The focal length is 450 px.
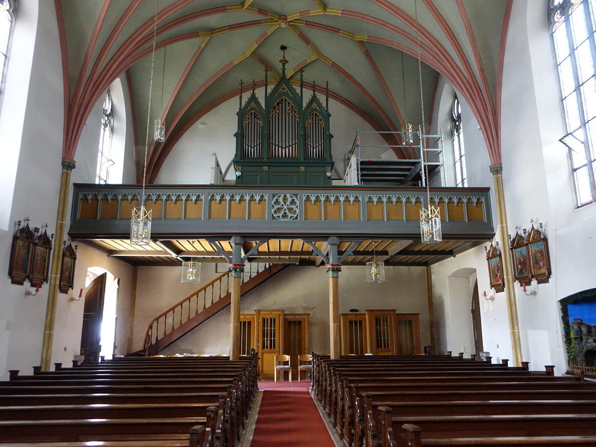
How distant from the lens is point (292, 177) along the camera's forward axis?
16.2 meters

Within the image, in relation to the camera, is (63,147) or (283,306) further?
(283,306)

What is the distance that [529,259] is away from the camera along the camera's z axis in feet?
37.7

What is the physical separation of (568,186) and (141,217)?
987 centimetres

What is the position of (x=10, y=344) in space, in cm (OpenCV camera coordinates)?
(-649, 273, 1011)

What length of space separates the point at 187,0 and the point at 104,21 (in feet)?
8.47

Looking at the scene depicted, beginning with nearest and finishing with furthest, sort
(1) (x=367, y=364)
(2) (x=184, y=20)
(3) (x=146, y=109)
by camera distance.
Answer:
1. (1) (x=367, y=364)
2. (2) (x=184, y=20)
3. (3) (x=146, y=109)

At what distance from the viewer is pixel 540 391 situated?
6.55 m

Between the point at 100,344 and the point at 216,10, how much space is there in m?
12.4

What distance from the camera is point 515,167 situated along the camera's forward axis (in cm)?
1238

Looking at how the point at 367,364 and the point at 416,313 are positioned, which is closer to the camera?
the point at 367,364

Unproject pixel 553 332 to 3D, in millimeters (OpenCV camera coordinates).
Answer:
(6090, 2586, 10664)

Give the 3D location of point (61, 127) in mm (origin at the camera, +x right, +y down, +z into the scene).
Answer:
(-6582, -2659, 12445)

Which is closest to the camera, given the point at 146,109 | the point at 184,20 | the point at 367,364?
the point at 367,364

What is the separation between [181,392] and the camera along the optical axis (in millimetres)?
7145

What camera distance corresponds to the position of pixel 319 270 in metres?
19.6

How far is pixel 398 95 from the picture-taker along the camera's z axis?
704 inches

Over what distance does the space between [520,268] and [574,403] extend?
6.68 meters

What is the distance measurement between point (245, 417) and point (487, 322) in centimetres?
854

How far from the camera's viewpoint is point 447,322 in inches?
691

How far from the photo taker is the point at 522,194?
12.0 metres

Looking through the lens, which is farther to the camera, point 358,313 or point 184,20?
point 358,313

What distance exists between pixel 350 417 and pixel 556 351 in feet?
20.7
